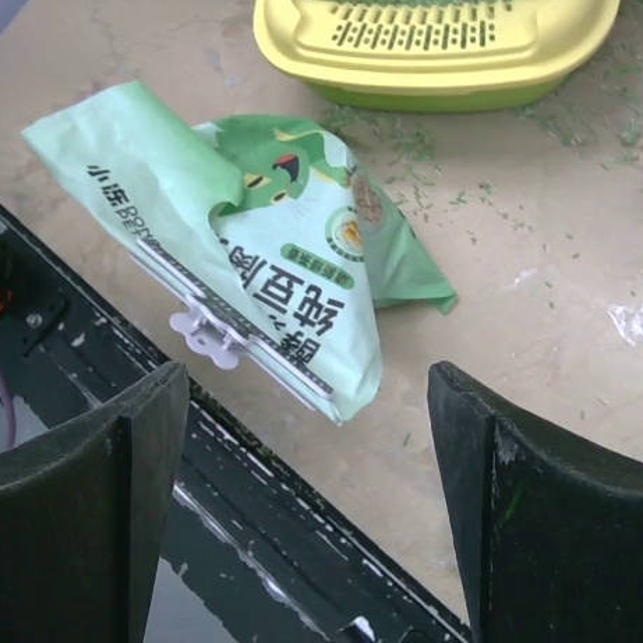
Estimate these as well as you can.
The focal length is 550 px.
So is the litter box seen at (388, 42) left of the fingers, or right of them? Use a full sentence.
The lateral correction needed for the litter box seen at (388, 42) is to the right.
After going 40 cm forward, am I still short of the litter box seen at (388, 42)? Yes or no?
no
